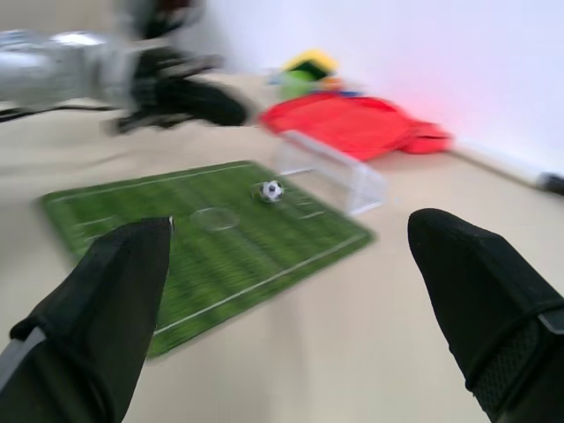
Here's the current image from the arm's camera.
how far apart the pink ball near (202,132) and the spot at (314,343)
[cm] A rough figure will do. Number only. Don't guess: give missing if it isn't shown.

missing

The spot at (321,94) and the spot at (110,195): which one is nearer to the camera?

spot at (110,195)

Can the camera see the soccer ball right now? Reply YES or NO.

YES.

